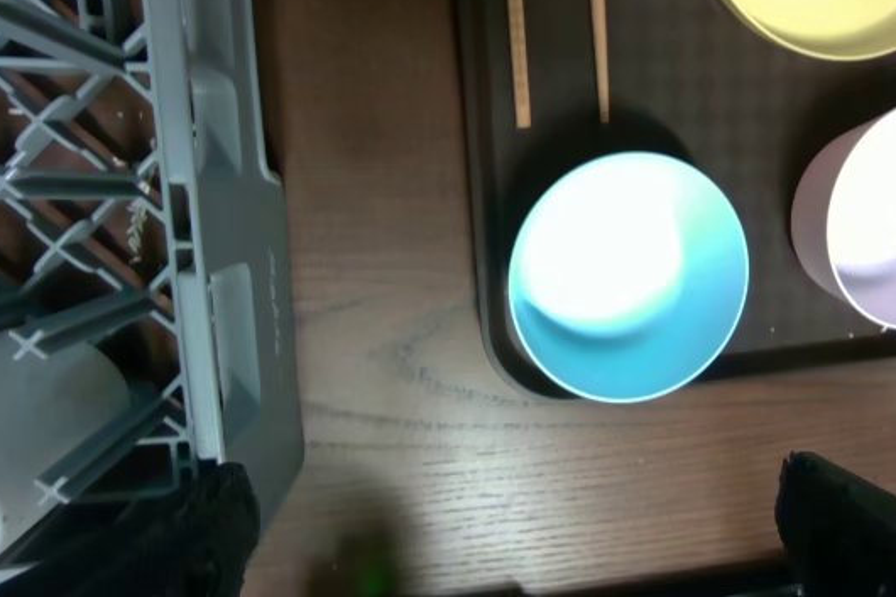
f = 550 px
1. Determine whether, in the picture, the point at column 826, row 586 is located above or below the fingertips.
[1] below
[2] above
[1]
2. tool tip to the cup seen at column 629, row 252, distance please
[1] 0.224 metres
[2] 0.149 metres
[1]
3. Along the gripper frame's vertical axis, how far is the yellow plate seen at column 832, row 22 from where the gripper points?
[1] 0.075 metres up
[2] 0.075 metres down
[1]
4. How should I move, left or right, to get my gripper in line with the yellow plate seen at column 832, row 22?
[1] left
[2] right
[2]
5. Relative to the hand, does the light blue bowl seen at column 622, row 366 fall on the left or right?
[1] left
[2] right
[2]
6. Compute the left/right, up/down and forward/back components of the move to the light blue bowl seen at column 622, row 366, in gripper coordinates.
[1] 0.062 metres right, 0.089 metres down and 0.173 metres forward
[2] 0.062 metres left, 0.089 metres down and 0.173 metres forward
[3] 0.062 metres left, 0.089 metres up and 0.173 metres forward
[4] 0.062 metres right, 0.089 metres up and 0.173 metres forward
[1]
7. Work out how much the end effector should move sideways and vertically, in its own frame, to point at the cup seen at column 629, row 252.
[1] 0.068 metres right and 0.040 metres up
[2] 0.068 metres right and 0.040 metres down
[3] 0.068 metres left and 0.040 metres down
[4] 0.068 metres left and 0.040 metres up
[2]
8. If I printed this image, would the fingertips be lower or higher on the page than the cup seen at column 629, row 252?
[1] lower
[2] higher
[1]
